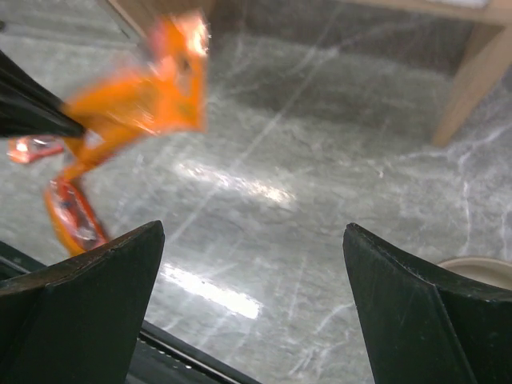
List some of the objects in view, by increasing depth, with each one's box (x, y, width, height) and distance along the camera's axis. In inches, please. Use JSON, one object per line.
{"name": "wooden stand", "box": [347, 0, 165, 146], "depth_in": 8.3}
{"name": "beige bowl", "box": [438, 257, 74, 33], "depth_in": 11.5}

